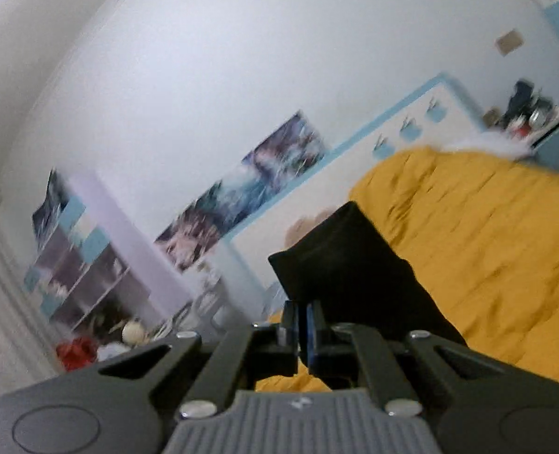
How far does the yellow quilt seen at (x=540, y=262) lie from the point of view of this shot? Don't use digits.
Forty-six centimetres.
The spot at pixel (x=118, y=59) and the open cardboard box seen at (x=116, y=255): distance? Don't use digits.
No open cardboard box in this image.
